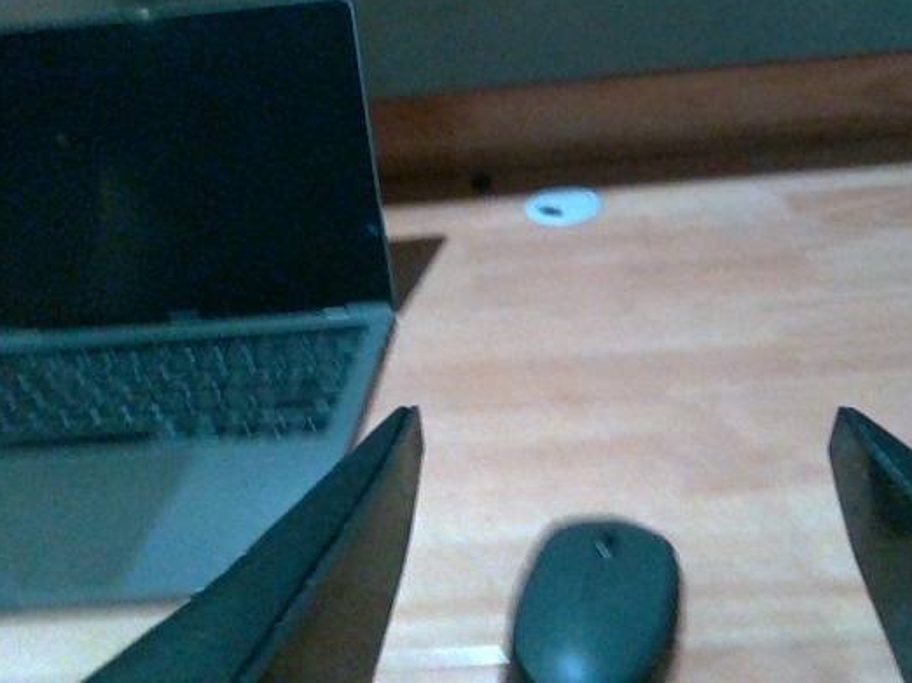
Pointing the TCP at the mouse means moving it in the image down.
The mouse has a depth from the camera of 258mm.
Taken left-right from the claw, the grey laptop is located 222mm left.
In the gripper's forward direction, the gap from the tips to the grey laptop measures 222mm.
